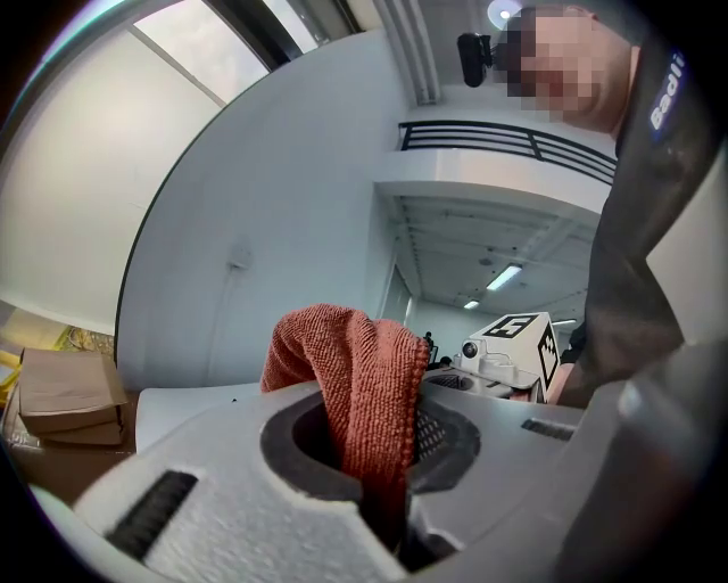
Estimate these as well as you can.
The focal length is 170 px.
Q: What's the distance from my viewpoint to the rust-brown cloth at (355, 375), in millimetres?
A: It's 76 millimetres away.
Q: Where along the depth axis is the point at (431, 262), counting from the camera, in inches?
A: Roughly 129 inches from the viewpoint.
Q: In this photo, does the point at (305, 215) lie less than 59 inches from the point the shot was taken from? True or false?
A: True.
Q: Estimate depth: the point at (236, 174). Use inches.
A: 19 inches or so.
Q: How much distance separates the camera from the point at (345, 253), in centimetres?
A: It's about 127 centimetres away.
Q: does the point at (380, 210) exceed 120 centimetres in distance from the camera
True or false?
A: True.
